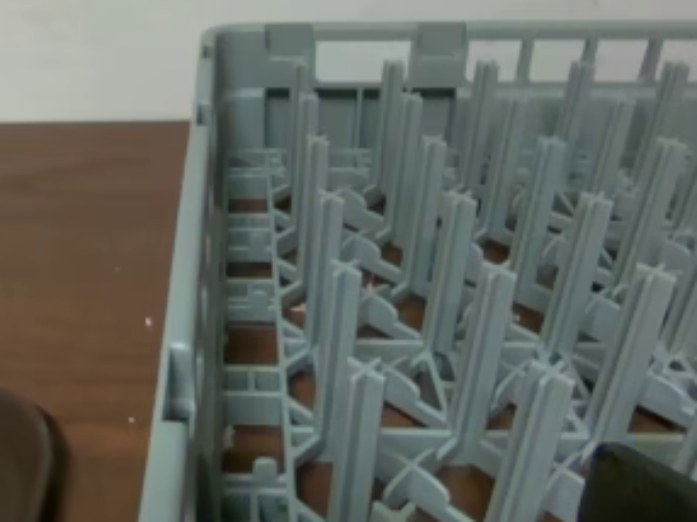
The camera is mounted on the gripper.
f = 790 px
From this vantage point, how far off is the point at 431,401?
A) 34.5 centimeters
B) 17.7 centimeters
A)
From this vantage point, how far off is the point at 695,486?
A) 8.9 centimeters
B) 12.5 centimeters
A)
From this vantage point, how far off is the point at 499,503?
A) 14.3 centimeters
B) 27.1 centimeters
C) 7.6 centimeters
B)
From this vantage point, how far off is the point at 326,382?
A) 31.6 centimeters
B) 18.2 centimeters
A)
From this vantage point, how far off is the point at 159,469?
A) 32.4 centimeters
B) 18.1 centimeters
B)
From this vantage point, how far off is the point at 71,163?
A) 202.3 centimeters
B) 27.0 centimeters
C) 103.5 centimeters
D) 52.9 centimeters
D)
